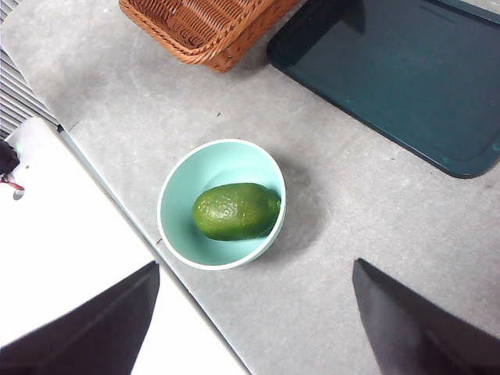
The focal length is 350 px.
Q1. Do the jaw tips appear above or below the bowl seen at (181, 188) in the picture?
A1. below

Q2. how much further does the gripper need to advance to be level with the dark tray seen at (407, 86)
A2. 25.6 cm

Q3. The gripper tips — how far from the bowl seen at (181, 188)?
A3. 23.0 cm

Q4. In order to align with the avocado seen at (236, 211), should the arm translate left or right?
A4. left

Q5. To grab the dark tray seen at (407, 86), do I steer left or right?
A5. right

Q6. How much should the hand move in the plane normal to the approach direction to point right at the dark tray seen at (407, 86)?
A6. right: 14.8 cm; up: 3.8 cm

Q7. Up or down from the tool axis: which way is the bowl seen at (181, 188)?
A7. down

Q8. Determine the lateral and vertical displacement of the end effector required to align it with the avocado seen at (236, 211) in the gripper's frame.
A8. left: 1.8 cm; down: 5.7 cm

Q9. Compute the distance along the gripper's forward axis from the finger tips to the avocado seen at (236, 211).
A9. 17.1 cm

